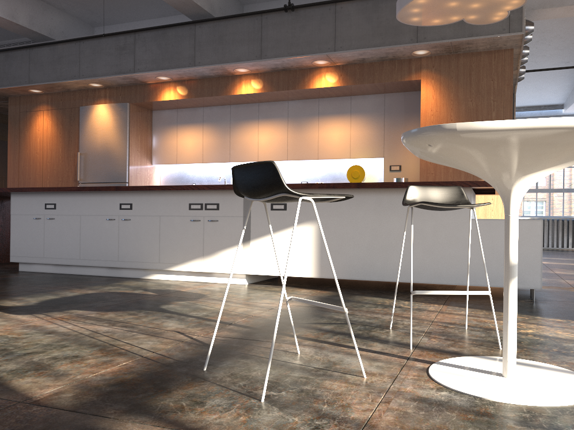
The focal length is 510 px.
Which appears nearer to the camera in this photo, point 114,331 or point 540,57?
point 114,331

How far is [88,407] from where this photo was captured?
1.66 meters

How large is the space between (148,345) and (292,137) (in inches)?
216

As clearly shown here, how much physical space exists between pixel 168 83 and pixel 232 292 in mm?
4525

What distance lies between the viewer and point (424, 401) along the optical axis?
171cm

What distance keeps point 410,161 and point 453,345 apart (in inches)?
186

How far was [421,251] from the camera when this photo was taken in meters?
4.27

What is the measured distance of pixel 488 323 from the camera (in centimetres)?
308

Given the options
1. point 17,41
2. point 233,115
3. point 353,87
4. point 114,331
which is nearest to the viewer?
point 114,331

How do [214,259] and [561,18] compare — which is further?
[561,18]

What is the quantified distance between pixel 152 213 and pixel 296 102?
3.21 metres

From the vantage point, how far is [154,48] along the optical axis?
7328mm

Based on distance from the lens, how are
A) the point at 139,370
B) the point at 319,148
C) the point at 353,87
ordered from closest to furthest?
1. the point at 139,370
2. the point at 353,87
3. the point at 319,148

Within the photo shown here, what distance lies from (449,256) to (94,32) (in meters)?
7.65

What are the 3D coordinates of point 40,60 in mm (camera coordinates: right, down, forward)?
(-3828, -2397, 8143)

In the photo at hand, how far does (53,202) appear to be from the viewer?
5.83 meters

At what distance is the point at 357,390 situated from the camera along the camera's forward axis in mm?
1827

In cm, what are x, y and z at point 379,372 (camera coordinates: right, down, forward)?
(38, 64, 204)

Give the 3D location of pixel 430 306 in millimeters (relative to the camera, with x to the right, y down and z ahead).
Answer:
(1070, 678, 3730)

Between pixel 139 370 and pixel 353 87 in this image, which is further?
pixel 353 87

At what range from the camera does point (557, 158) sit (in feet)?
5.75

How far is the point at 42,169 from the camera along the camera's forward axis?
874cm

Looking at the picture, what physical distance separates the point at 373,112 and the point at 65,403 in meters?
6.15
